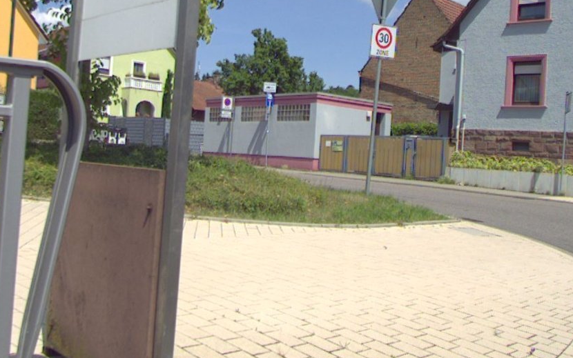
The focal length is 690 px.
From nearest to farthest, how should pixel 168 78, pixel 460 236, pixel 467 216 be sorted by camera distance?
pixel 460 236, pixel 467 216, pixel 168 78

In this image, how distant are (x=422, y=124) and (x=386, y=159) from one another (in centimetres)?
897

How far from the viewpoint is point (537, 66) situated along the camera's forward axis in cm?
2401

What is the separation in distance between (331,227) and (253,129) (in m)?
23.7

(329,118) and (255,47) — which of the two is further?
(255,47)

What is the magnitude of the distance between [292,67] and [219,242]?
164 feet

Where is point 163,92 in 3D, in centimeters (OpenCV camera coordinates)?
(-967, -648, 5287)

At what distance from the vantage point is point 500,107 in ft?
80.8

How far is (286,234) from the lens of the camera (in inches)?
337

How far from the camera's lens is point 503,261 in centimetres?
799

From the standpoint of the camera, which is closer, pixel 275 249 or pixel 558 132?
pixel 275 249

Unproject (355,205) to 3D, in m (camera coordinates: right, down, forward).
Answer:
(1.09, 0.40, 11.21)

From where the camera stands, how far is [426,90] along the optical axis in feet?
126

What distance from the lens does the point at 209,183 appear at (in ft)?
35.0

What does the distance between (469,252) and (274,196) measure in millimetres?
3140

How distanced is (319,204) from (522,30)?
15.9 meters

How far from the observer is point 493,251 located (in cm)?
880

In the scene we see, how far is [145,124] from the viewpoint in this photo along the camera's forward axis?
1618 inches

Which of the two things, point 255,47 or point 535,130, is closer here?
point 535,130

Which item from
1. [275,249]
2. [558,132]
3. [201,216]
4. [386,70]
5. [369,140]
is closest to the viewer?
[275,249]

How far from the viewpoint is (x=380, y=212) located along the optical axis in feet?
36.1

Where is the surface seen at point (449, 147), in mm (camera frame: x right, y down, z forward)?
(5814, -1112, 25237)

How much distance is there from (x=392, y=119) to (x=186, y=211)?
24.3 metres
